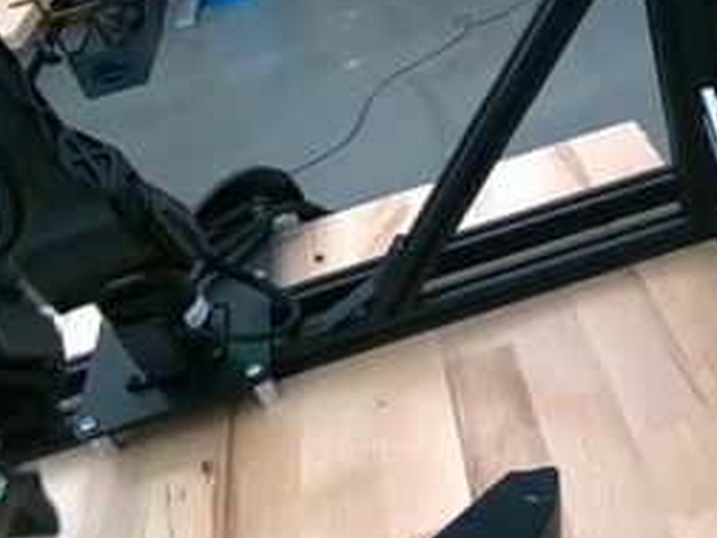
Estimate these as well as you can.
Please tell me the depth of the spot at pixel <285, 263> as seen from the camera. I need it in centimetres. Digits only.
71.6
Are the camera and the spot at pixel <672, 61> separated by more than 20 centimeters? (yes/no)
Yes
The spot at pixel <132, 414> farther than the spot at pixel <490, 454> by? I need it in centimetres. Digits only.
11.2
